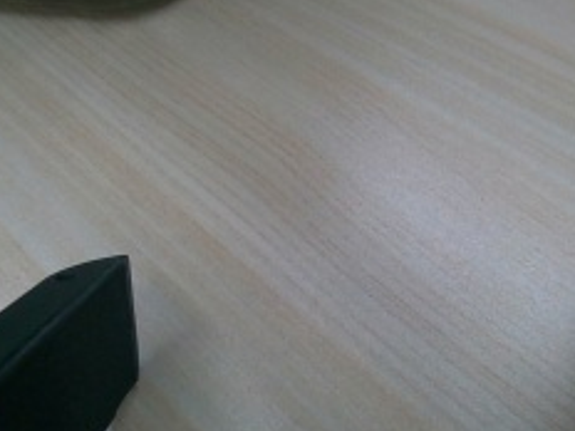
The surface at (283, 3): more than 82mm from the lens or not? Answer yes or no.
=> Yes.
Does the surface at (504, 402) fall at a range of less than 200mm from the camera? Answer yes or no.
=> Yes.
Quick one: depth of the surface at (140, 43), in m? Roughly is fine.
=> 0.14m.
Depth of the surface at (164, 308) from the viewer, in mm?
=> 105mm.
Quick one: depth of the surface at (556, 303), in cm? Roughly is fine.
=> 10cm.
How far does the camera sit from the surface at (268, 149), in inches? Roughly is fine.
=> 5in.
